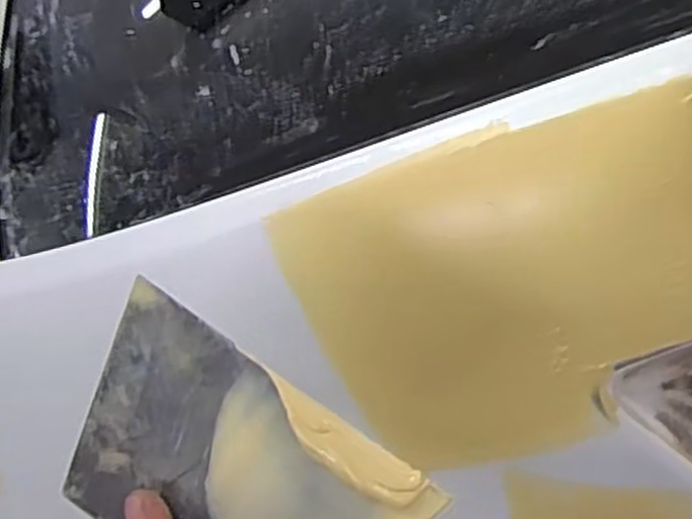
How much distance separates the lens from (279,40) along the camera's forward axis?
1.467 feet

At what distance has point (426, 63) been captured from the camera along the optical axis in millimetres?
388

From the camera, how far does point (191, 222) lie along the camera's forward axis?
1.399 ft

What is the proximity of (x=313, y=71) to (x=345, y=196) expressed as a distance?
84mm

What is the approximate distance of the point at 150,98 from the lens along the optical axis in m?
0.489

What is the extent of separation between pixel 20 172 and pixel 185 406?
11.68 inches

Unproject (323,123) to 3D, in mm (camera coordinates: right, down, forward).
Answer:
(-10, -72, 408)

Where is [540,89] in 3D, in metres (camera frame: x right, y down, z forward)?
(0.093, -0.080, 0.348)

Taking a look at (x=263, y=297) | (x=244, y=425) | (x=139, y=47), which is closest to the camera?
(x=244, y=425)

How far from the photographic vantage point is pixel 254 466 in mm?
299

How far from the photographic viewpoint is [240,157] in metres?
0.429

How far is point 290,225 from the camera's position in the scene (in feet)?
1.301

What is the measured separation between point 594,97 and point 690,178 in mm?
58

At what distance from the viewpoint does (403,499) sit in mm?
276

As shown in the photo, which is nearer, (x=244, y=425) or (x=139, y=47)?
(x=244, y=425)

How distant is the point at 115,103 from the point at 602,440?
1.193 feet

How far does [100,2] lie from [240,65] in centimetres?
16.1

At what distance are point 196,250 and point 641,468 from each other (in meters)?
0.281

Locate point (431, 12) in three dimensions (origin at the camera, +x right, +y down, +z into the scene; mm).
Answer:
(47, -130, 398)

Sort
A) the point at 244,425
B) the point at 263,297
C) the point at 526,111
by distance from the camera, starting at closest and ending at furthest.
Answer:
the point at 244,425 → the point at 526,111 → the point at 263,297

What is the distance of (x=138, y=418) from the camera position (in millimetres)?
311

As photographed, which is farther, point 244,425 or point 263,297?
point 263,297

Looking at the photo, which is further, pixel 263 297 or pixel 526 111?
pixel 263 297
